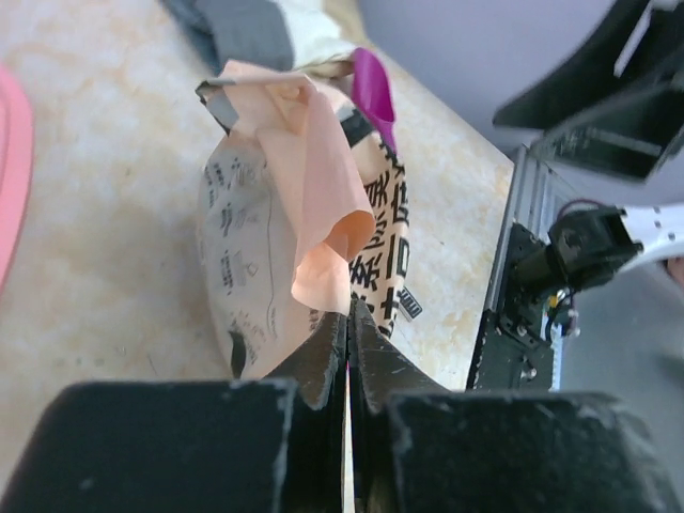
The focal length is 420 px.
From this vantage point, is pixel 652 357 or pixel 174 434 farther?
pixel 652 357

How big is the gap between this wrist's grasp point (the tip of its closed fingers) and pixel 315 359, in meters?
0.06

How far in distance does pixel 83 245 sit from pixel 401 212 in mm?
277

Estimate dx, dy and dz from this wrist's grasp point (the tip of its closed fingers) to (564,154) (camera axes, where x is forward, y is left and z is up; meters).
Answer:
(0.114, -0.137, 0.084)

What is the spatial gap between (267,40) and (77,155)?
24.2cm

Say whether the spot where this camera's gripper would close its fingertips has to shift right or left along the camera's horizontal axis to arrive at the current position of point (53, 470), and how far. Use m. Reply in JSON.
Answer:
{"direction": "left", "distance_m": 0.022}

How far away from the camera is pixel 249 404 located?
0.03 metres

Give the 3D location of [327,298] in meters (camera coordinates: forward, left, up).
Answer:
(0.144, 0.007, -0.014)

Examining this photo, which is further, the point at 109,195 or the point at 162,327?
the point at 109,195

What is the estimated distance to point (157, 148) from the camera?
401 mm

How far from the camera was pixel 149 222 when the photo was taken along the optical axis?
36.5cm

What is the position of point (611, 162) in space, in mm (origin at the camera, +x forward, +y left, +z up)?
(268, -171, 61)

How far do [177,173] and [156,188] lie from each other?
28mm

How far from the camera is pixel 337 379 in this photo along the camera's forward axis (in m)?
0.08

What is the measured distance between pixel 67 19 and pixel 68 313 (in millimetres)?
309

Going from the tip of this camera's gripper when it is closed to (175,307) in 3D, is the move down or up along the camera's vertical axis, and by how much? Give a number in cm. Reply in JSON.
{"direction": "down", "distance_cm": 2.2}

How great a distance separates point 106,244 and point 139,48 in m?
0.24

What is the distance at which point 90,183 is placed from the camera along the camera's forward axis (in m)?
0.35

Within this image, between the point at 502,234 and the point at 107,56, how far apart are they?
0.54m

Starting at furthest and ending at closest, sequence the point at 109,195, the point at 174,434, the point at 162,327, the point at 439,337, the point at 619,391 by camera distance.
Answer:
the point at 619,391 → the point at 439,337 → the point at 109,195 → the point at 162,327 → the point at 174,434

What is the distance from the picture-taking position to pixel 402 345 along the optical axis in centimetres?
44.3

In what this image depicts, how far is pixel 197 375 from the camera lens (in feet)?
1.08

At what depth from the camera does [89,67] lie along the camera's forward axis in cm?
40.2

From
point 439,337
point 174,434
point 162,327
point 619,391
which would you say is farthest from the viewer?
point 619,391

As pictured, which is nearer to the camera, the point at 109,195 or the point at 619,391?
the point at 109,195

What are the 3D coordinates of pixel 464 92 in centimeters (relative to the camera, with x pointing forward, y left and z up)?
(74.3, -20.9, 29.4)

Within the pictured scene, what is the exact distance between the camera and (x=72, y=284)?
1.032ft
